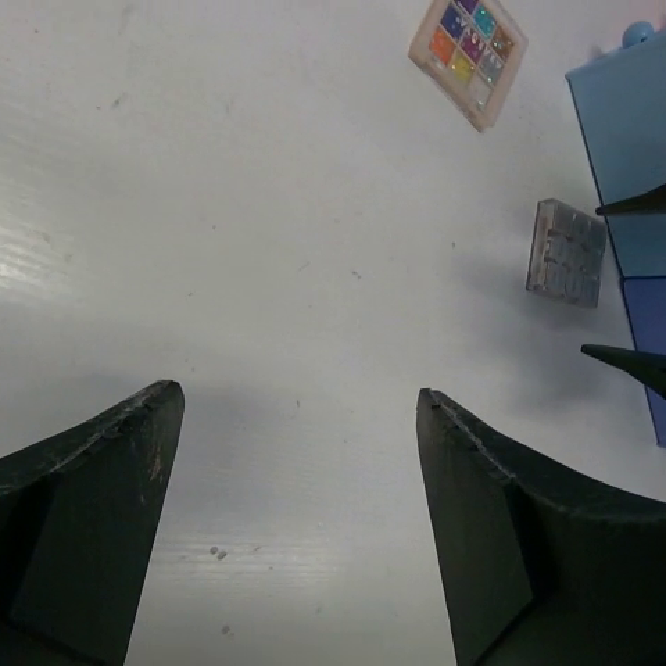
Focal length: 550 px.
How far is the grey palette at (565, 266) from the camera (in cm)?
39.7
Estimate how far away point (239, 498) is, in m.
0.269
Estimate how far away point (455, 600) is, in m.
0.106
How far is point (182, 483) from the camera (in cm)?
25.4
